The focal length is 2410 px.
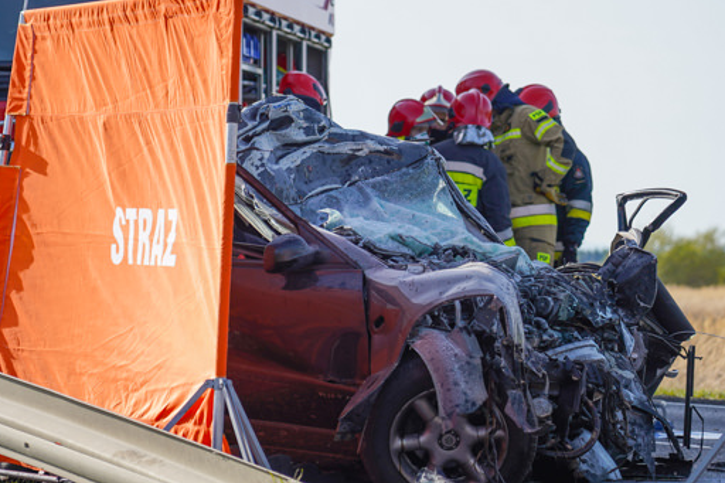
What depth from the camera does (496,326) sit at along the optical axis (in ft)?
36.4

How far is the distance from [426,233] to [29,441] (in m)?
5.29

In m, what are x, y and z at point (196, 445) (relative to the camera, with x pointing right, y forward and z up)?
(-0.52, 7.48, -0.63)

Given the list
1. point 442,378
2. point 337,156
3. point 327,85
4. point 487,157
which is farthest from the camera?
point 327,85

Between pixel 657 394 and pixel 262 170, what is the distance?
40.0 ft

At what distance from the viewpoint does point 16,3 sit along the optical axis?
54.6 ft

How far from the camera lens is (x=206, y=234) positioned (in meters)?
9.14

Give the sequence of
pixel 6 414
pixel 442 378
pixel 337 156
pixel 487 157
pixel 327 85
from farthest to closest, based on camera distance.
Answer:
pixel 327 85 → pixel 487 157 → pixel 337 156 → pixel 442 378 → pixel 6 414

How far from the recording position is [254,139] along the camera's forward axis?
13.7 metres

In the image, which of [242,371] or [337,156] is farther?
[337,156]

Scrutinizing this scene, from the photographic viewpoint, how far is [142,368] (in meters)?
9.66

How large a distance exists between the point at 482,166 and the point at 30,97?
7.61 m

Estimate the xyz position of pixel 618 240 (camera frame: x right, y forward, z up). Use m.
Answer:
(1.59, 14.98, 0.01)

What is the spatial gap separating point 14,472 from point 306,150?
4103mm

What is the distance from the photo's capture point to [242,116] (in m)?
14.0

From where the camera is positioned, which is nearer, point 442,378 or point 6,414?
point 6,414

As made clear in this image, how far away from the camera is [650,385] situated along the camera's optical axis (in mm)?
15297

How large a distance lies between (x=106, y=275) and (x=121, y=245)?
0.63ft

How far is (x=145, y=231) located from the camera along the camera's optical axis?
9.79m

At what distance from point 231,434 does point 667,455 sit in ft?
21.9

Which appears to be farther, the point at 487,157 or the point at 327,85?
the point at 327,85

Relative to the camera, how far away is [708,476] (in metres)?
13.8

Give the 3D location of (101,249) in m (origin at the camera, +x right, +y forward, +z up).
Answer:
(-1.11, 10.23, -0.04)
